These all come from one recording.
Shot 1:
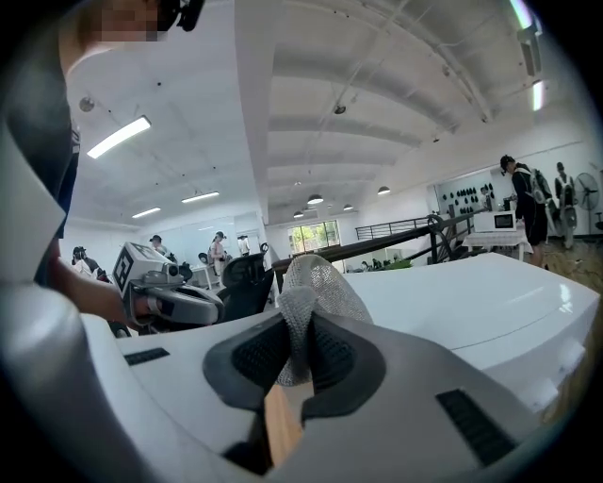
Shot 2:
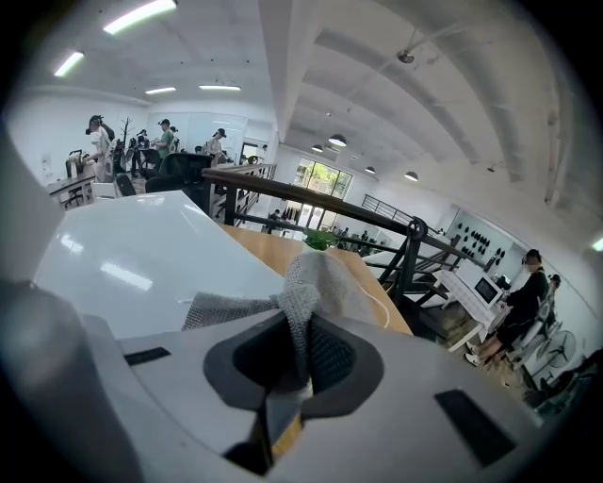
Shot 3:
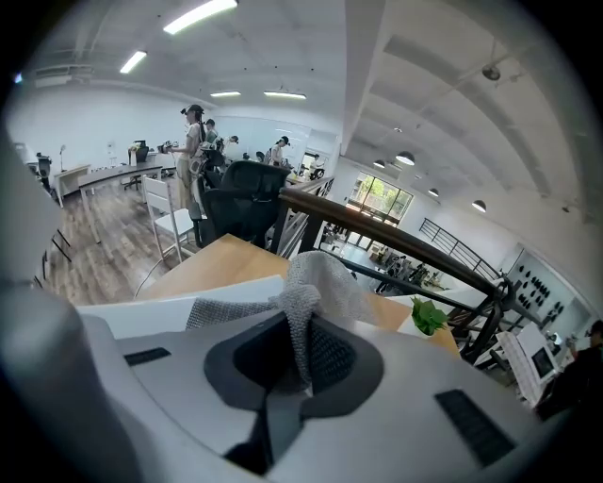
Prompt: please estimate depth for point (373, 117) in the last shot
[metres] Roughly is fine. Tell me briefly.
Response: It's about 3.3 meters away.

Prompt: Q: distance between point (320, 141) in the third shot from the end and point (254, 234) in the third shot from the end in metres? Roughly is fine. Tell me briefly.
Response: Around 4.0 meters, point to point.

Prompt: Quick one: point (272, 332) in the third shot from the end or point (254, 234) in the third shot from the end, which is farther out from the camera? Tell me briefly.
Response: Point (254, 234) in the third shot from the end, I'd say.

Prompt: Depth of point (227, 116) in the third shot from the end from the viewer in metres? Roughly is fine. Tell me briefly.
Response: 2.2 meters from the camera.

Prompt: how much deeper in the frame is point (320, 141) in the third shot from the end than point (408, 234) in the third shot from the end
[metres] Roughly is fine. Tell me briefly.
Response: Depth difference is 2.5 meters.

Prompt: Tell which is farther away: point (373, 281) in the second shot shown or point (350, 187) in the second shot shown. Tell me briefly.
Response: The farther one is point (350, 187) in the second shot shown.

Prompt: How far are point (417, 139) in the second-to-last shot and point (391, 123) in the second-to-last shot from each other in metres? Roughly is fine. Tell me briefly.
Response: Around 1.1 meters, point to point.

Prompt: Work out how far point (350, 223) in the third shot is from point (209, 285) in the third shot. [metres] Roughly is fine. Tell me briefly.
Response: Somewhere around 0.6 meters.

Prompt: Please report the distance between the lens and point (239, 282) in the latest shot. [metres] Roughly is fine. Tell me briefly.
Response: Estimated at 0.4 meters.

